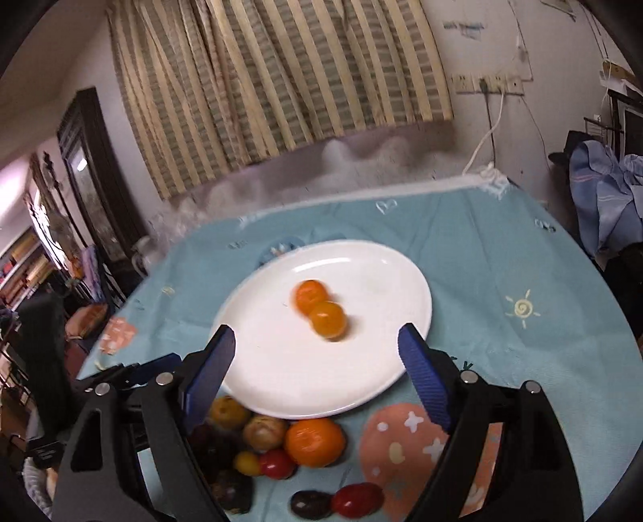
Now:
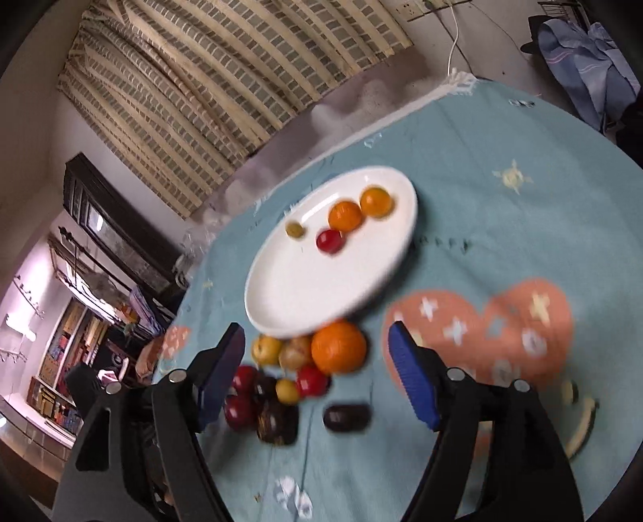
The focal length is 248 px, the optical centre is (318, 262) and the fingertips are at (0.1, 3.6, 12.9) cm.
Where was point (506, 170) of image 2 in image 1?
[519, 298]
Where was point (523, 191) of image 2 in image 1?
[529, 324]
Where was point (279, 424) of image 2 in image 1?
[236, 496]
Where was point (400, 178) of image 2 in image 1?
[415, 270]
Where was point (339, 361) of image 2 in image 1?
[315, 456]
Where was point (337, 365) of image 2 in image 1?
[312, 459]
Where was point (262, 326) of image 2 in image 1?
[231, 387]
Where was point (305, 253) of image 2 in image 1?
[290, 314]
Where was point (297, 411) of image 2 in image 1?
[252, 486]
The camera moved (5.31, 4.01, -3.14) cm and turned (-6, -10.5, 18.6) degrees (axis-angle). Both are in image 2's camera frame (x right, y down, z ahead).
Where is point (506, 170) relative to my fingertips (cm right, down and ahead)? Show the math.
Same point in image 1: (519, 298)
Lens distortion: too large to triangulate
Depth ≈ 18.6 cm
Right of the camera ≈ 19.3 cm
Down from the camera ≈ -9.4 cm
From the fingertips = (right, down, depth) - fingertips = (19.3, -9.4, 18.6) - (0.1, 3.6, 12.9) = (19.2, -13.0, 5.7) cm
Would closing now pinch that exact spot? no
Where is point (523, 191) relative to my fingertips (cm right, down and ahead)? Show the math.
Same point in image 1: (529, 324)
Lens distortion: too large to triangulate
Depth ≈ 16.2 cm
Right of the camera ≈ 18.8 cm
Down from the camera ≈ -6.5 cm
From the fingertips = (right, down, depth) - fingertips = (18.8, -6.5, 16.2) - (0.1, 3.6, 12.9) = (18.7, -10.1, 3.3) cm
Would closing now pinch that exact spot? no
